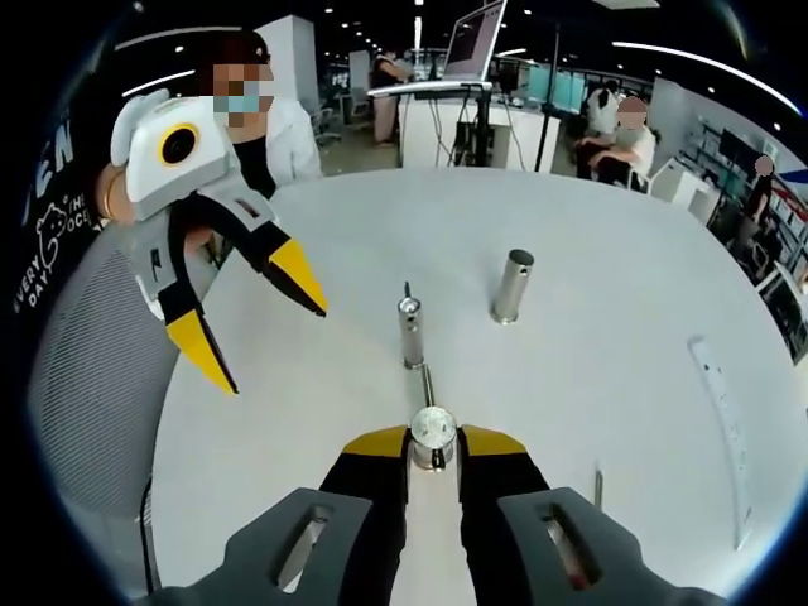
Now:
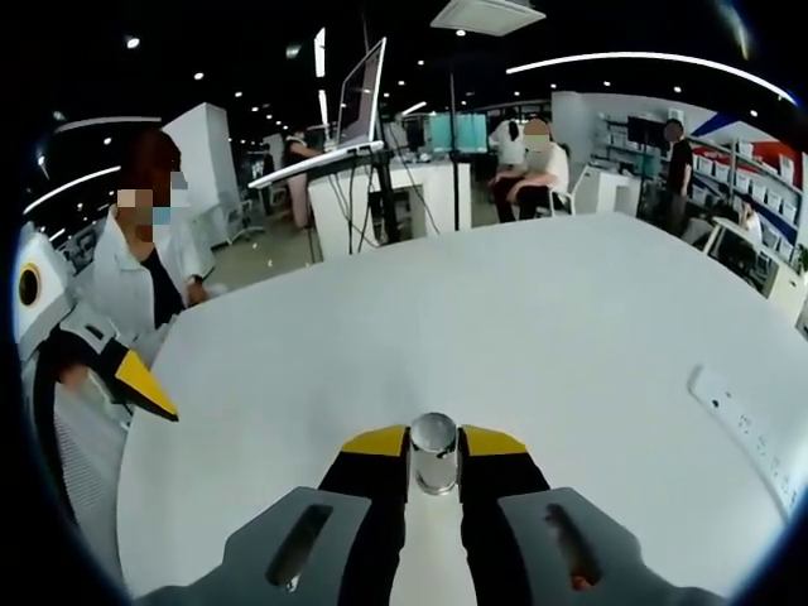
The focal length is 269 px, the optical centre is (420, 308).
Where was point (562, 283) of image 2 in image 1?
[616, 236]
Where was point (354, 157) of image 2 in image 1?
[466, 90]
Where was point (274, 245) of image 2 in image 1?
[348, 154]
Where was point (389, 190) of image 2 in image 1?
[485, 125]
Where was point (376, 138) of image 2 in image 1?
[487, 79]
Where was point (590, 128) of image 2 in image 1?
[686, 124]
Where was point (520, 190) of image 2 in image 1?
[603, 159]
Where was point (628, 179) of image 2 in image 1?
[708, 188]
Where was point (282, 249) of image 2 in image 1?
[356, 159]
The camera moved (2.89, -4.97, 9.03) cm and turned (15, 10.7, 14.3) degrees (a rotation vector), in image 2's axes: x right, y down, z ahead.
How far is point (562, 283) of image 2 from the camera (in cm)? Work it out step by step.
In image 1: (616, 236)
Lens distortion: too large to triangulate
Depth ≈ 31.3 cm
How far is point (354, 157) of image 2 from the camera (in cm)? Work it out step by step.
In image 1: (466, 90)
Lens distortion: too large to triangulate
Depth ≈ 42.9 cm
